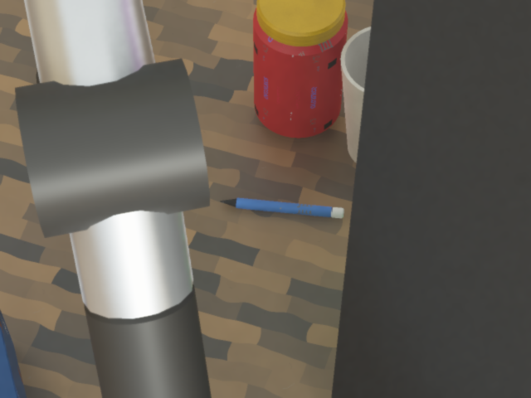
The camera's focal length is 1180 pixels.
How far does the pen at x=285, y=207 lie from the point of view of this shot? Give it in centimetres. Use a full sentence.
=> The distance between the lens and the pen at x=285, y=207 is 93.0 centimeters.
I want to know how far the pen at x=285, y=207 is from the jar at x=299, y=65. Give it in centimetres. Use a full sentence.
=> Going straight from the pen at x=285, y=207 to the jar at x=299, y=65 covers 11.4 centimeters.
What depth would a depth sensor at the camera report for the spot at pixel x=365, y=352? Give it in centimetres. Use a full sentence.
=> The spot at pixel x=365, y=352 sits 67.4 centimeters from the camera.
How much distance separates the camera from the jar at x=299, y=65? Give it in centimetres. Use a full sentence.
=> The picture puts the jar at x=299, y=65 at a depth of 89.7 centimeters.
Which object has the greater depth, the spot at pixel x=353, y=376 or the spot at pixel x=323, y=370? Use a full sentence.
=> Between the spot at pixel x=353, y=376 and the spot at pixel x=323, y=370, the one lying at greater depth is the spot at pixel x=323, y=370.
